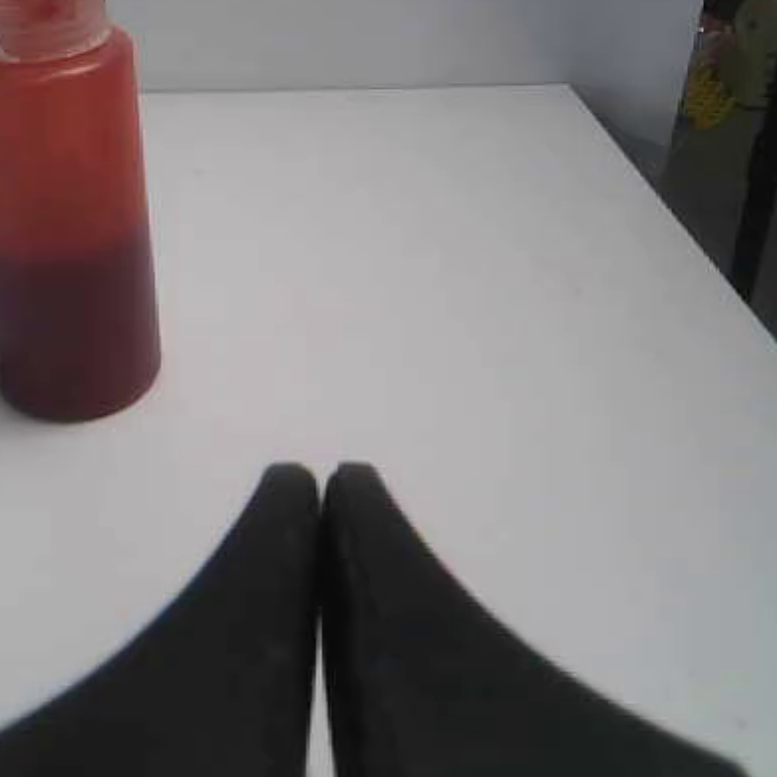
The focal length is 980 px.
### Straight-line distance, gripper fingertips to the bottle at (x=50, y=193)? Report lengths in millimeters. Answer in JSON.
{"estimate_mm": 247}

